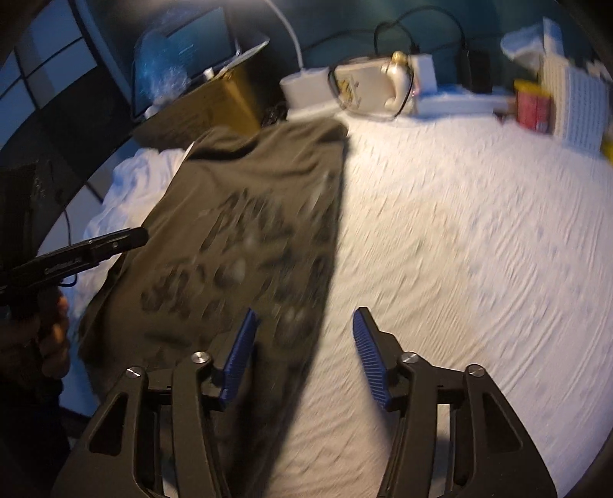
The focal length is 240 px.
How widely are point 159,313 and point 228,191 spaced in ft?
0.429

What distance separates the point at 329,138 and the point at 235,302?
0.179 metres

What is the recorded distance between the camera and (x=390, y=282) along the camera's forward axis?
0.431ft

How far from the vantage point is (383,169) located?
0.200 m

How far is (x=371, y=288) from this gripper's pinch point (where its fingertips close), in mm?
42

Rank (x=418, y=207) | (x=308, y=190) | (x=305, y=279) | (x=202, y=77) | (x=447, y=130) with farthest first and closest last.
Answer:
1. (x=202, y=77)
2. (x=447, y=130)
3. (x=308, y=190)
4. (x=418, y=207)
5. (x=305, y=279)

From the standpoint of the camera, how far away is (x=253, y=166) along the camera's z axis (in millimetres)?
243

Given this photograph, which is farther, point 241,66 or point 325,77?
point 325,77

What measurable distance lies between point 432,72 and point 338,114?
0.163 meters

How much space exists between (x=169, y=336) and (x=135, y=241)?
0.325ft

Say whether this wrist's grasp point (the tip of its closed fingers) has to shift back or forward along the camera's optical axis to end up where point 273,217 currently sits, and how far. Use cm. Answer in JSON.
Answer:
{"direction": "forward", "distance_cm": 4.5}

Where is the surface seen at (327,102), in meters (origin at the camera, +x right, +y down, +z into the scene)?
(0.043, -0.255, 0.348)

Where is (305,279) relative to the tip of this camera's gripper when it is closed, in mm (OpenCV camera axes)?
(1, -21, 4)

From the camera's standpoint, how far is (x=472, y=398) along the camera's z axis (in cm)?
4.9

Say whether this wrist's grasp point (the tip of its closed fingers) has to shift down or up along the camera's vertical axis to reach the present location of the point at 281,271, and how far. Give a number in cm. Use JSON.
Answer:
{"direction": "up", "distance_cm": 2.5}

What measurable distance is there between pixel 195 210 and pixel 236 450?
0.664 feet

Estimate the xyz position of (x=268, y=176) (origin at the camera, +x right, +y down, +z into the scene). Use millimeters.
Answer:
(-32, -71, 216)

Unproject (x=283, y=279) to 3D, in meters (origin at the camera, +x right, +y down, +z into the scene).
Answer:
(-0.011, 0.016, 0.139)

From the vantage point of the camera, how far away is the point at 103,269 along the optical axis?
0.239 m

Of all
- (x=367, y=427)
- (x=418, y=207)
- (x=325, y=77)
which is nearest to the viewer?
(x=367, y=427)

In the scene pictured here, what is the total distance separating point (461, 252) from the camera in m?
0.123

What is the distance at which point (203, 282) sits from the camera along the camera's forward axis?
156 millimetres

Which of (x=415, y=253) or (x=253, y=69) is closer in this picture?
(x=415, y=253)

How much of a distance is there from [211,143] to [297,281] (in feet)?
0.734

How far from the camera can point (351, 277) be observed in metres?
0.142

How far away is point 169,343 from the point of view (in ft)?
0.432
